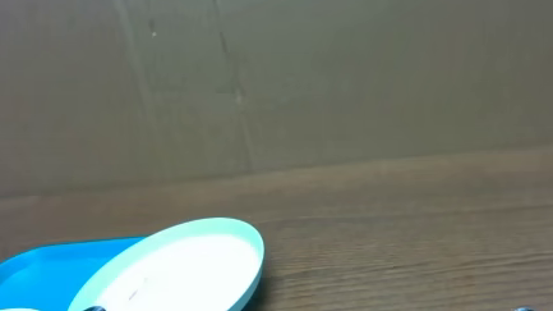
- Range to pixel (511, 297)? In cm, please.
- About 31.9 cm.
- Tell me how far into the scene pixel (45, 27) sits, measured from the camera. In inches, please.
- Close to 24.9 in.
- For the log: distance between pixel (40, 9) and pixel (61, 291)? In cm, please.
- About 40.6 cm apart.
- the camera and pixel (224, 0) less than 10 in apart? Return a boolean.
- False
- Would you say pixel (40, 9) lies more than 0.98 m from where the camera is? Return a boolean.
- False
